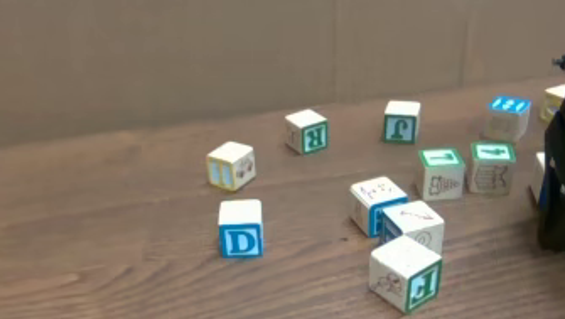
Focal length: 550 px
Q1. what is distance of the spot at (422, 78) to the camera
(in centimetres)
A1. approx. 65 cm

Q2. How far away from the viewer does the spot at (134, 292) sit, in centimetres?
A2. approx. 36 cm

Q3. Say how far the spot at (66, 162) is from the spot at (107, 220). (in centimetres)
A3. approx. 13 cm

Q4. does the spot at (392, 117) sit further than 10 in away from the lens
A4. yes

